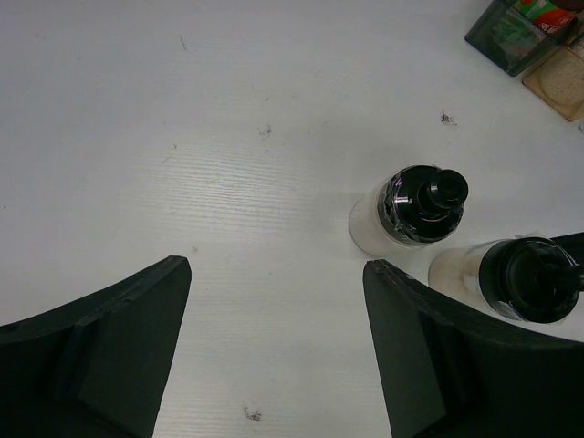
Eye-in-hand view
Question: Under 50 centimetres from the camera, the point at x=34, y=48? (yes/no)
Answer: yes

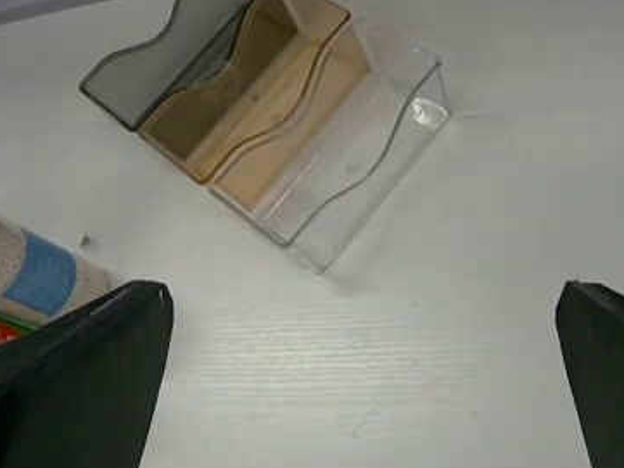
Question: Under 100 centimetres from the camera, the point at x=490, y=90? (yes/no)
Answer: yes

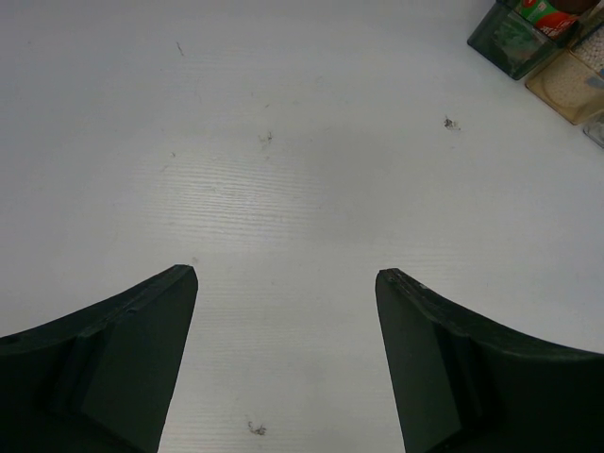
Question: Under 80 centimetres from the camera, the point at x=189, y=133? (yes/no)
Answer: yes

